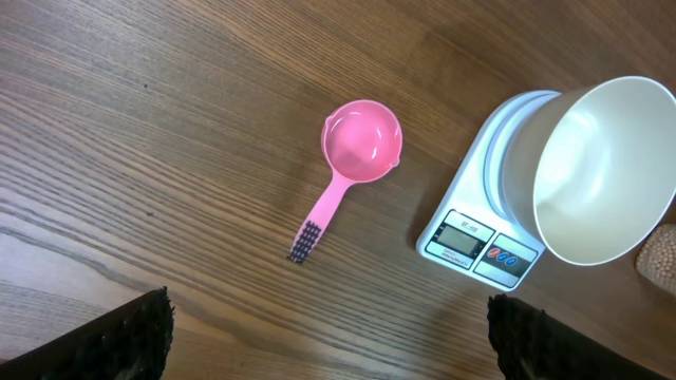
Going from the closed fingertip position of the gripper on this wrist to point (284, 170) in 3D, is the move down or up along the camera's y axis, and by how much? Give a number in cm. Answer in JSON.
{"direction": "up", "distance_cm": 5.3}

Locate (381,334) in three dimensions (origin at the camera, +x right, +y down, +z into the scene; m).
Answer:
(0.051, 0.167, 0.399)

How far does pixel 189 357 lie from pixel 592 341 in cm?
37.1

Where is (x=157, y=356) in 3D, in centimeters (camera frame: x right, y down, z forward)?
(-4.7, 4.3, 8.8)

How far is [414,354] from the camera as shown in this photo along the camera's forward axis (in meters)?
0.418

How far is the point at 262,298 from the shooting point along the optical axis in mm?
351

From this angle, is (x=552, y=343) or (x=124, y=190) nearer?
(x=552, y=343)

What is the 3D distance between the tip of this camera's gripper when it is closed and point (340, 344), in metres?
0.325

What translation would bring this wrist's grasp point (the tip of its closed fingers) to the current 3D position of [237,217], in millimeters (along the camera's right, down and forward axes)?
(-96, -8, 231)

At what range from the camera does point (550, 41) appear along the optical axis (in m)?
0.367

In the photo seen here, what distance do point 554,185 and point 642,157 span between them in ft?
0.257

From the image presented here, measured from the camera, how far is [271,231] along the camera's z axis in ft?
1.108

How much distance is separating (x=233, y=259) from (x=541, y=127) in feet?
0.987

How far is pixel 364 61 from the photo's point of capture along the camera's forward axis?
0.323m

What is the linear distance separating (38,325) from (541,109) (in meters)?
0.492

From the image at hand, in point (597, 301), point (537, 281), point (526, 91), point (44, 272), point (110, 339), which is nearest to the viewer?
point (110, 339)

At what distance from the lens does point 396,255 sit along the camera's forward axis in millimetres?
379

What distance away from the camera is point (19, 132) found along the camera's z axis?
0.269 meters

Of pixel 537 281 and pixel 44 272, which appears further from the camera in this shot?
pixel 537 281

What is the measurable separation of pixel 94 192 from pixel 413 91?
0.305m

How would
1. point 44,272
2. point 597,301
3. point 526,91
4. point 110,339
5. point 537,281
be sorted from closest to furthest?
point 110,339 → point 44,272 → point 526,91 → point 537,281 → point 597,301

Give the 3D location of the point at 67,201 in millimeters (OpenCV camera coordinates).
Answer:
(-230, 9, 287)

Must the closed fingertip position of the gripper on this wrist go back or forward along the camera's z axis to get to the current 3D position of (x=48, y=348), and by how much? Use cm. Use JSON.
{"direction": "back", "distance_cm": 3.4}

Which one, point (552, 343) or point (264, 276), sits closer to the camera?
point (552, 343)

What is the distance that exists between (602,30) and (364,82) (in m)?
0.286

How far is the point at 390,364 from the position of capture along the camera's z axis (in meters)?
0.412

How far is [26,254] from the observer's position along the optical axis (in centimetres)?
28.9
